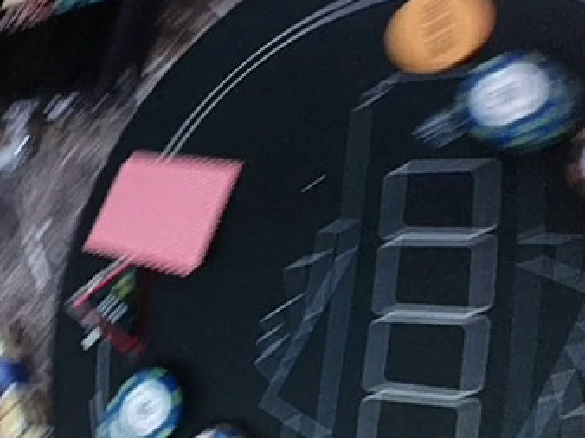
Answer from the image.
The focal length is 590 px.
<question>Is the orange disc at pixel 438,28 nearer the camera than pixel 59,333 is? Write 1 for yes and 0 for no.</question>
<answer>1</answer>
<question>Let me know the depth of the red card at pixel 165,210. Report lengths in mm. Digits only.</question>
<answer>340</answer>
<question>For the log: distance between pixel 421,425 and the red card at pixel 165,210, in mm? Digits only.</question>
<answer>187</answer>
